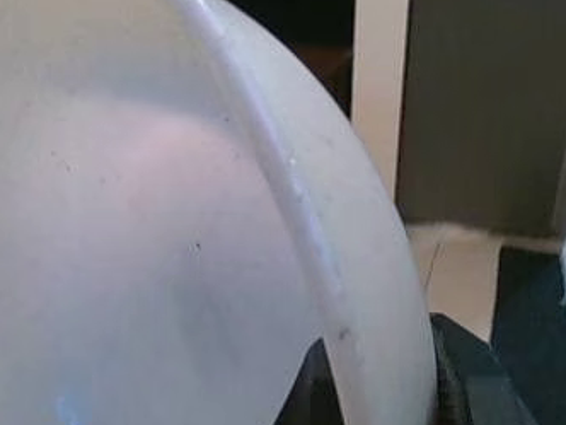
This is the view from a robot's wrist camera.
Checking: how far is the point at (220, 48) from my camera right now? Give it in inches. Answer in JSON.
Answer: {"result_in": 2.4}
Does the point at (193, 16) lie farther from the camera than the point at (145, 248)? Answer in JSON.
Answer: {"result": false}
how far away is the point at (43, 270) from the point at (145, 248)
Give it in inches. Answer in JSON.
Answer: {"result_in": 1.0}
